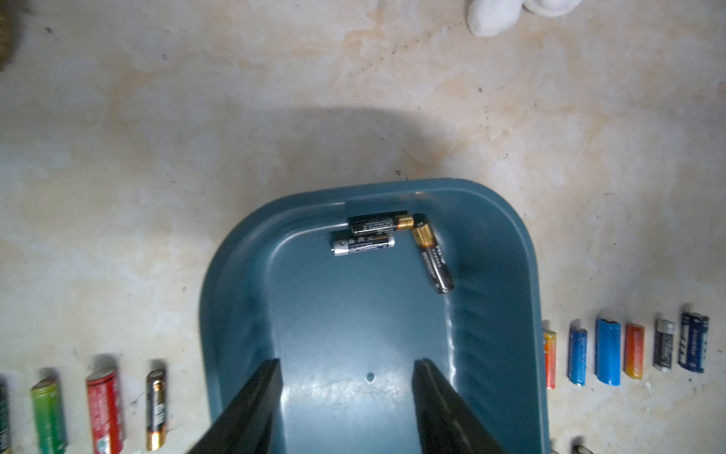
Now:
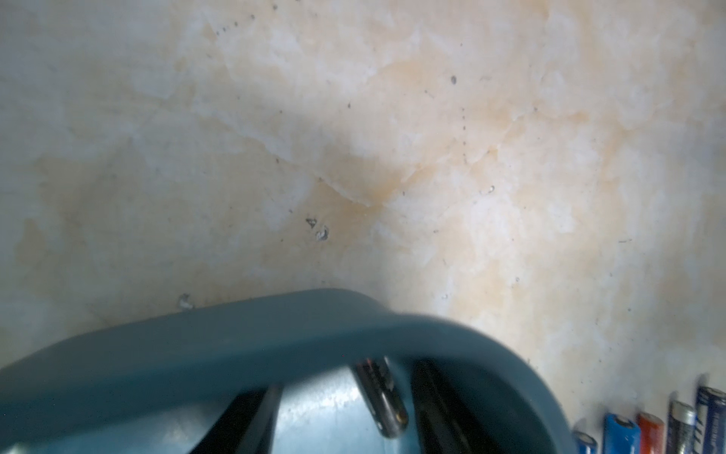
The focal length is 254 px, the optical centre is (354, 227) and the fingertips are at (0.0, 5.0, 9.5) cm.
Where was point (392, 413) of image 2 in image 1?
[445, 277]
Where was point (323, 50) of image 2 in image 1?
[405, 79]
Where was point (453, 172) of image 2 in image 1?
[480, 145]
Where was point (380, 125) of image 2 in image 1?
[436, 118]
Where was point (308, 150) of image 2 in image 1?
[397, 133]
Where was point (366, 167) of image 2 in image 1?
[428, 142]
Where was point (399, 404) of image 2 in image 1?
[451, 276]
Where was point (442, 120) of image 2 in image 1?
[473, 114]
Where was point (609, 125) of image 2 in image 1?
[592, 113]
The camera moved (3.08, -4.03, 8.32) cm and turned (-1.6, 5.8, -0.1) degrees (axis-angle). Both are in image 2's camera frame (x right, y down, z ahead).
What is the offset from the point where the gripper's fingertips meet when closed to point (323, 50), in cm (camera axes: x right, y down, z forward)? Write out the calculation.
In image 1: (405, 79)
Lens distortion: small
With the camera's turn undone = (405, 79) rotated by (1.6, -5.8, 0.1) degrees = (380, 72)
Parallax in x = 380 - 323 = 57 px
Pixels from centre = 380 - 354 = 26 px
Depth = (focal length · move right - pixels from centre · move ahead) / parallax = (254 · 3.08 - 26 · 8.32) / 57 = (782.32 - 216.32) / 57 = 566 / 57 = 9.9 cm
Right of the camera ≈ -1.2 cm
Down from the camera ≈ -6.5 cm
Offset = (right, down, depth) - fingertips = (-1.2, -6.5, 9.9) - (0.0, 5.0, 9.5) = (-1.2, -11.5, 0.4) cm
Would closing now pinch that exact spot? no
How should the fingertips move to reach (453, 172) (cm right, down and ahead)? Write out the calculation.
In image 1: (480, 145)
Lens distortion: small, but non-square pixels can throw off triangulation
Depth ≈ 11.8 cm
Right of the camera ≈ 4.6 cm
Down from the camera ≈ -2.4 cm
Offset = (right, down, depth) - fingertips = (4.6, -2.4, 11.8) - (0.0, 5.0, 9.5) = (4.6, -7.4, 2.3) cm
Would closing now pinch that exact spot? no
